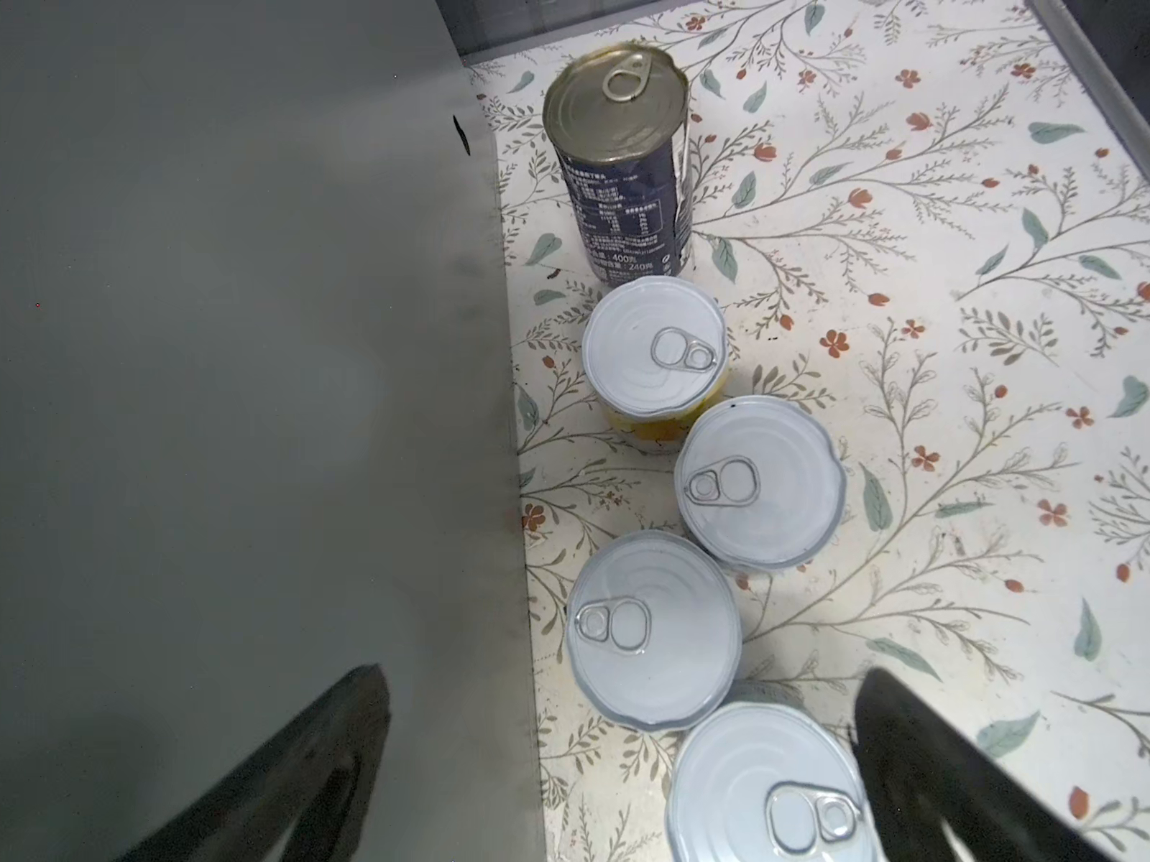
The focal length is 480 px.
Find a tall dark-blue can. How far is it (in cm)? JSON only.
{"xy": [619, 97], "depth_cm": 24.3}
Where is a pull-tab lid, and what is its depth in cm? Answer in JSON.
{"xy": [652, 608], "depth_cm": 20.8}
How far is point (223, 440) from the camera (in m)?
0.106
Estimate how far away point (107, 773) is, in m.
0.076
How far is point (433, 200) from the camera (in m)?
0.249
